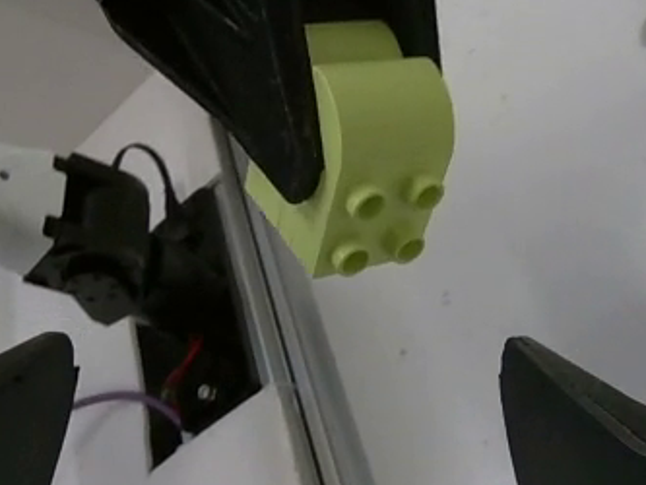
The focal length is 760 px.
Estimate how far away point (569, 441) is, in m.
0.108
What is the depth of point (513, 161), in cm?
44.8
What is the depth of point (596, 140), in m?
0.417
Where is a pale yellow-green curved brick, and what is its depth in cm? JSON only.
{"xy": [385, 103], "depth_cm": 16.7}
